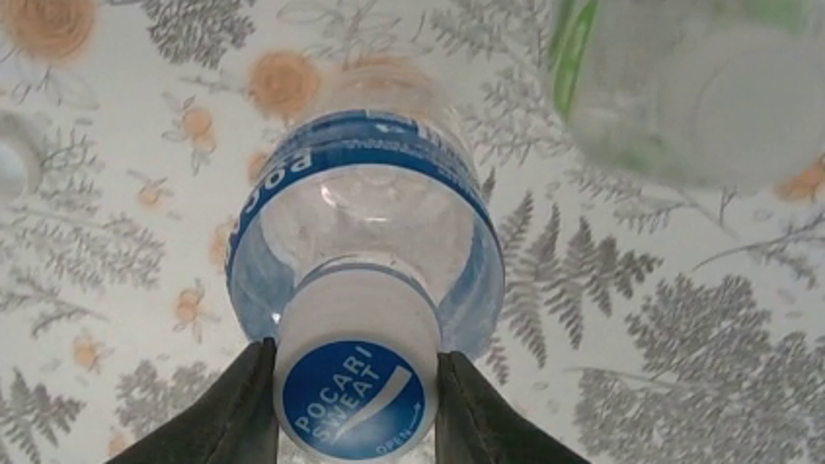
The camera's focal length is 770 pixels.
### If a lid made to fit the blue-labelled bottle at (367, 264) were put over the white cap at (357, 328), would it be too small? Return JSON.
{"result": "no"}

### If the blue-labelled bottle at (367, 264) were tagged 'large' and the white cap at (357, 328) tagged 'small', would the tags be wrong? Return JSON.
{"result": "no"}

